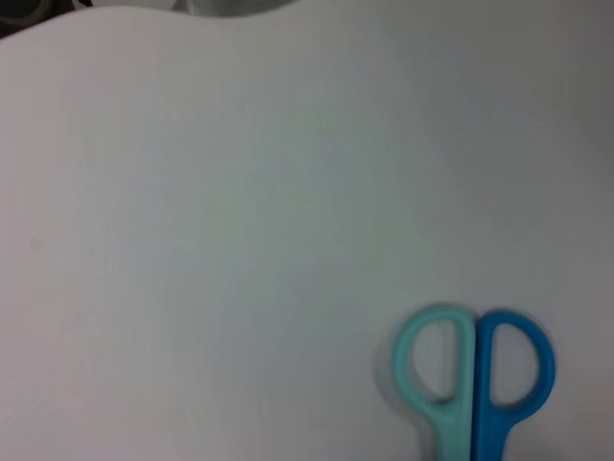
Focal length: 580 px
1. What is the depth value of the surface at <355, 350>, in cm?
Roughly 18.5 centimeters.
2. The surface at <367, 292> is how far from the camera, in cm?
I'd estimate 18.7 centimeters.
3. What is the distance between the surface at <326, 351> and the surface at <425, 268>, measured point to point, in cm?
Around 4.2 centimeters, point to point.
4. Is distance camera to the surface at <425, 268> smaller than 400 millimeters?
yes
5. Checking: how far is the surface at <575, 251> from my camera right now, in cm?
19.5 centimeters.
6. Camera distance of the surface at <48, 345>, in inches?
6.9 inches, roughly.
